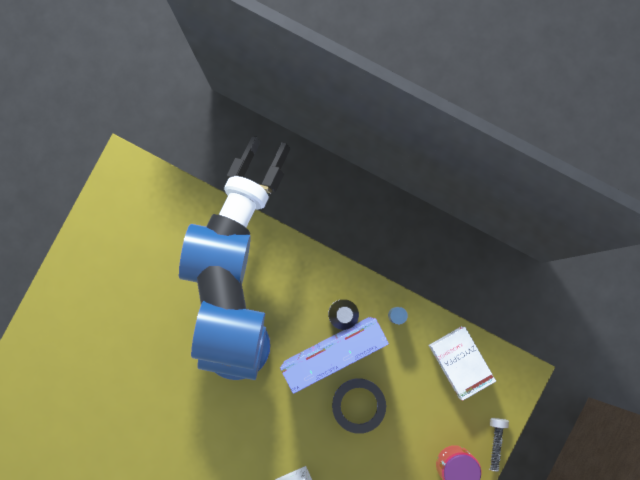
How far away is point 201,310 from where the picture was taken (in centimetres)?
203.3

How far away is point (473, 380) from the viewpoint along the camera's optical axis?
7.525 ft

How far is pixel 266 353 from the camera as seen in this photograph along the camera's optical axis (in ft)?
7.628

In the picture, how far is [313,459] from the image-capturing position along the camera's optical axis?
234.7 centimetres

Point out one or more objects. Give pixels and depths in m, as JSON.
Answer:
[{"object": "box", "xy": [333, 354], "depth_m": 2.081}]

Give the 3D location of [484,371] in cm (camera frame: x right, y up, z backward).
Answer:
(33.2, -26.5, -229.5)

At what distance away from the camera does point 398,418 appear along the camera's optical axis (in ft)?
7.717

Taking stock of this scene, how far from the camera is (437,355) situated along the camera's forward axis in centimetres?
229.6

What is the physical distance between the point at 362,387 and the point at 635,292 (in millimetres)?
1211

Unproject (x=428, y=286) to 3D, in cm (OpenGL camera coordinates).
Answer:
(30.7, -13.2, -322.3)

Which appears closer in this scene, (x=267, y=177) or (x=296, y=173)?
(x=267, y=177)

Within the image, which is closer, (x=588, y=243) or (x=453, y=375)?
(x=453, y=375)

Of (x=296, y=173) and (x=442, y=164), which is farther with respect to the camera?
(x=296, y=173)

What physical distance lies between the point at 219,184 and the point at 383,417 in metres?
1.130

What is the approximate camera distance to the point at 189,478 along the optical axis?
2345 millimetres

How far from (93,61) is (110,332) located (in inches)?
45.70

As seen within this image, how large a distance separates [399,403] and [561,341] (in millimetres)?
1005

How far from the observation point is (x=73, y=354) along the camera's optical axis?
2.360 meters
